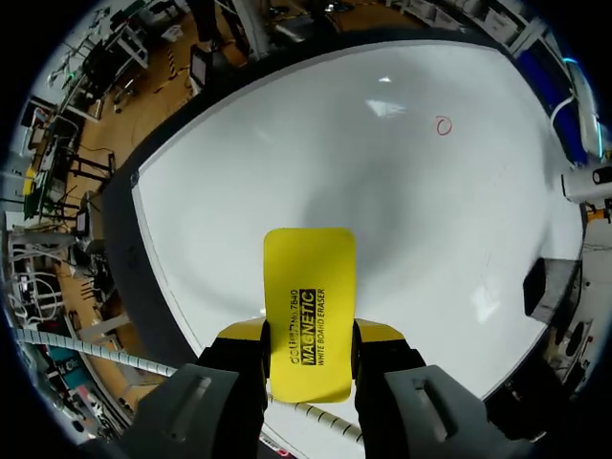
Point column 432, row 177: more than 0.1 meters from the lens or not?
yep

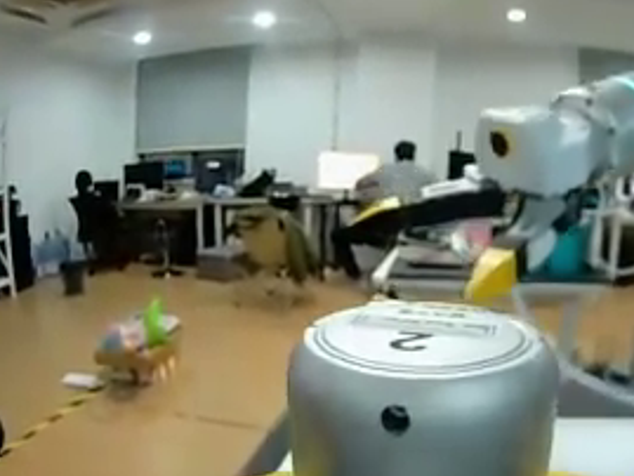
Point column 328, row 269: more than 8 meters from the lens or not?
nope

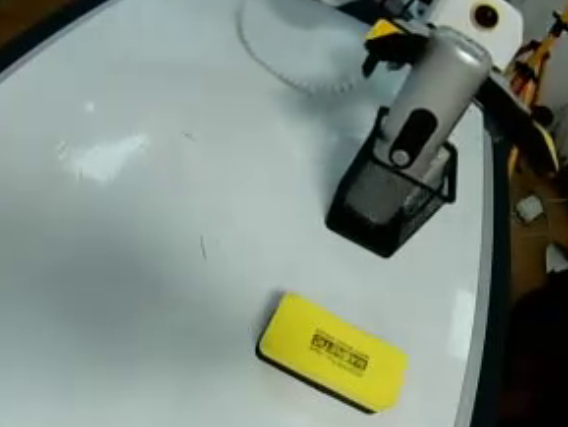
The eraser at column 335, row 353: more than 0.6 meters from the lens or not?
nope

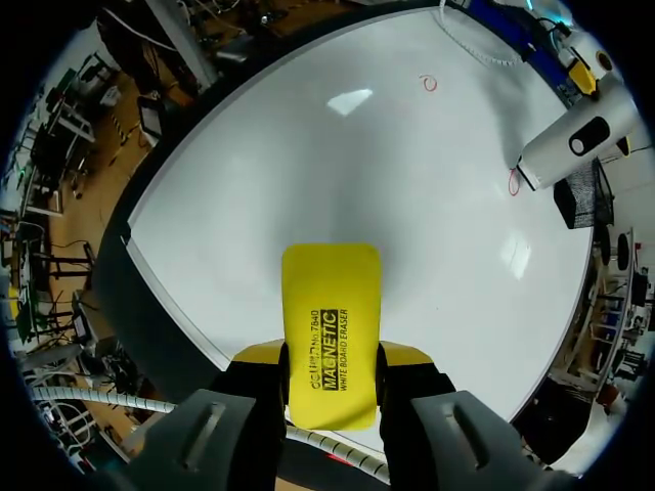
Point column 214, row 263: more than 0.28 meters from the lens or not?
nope

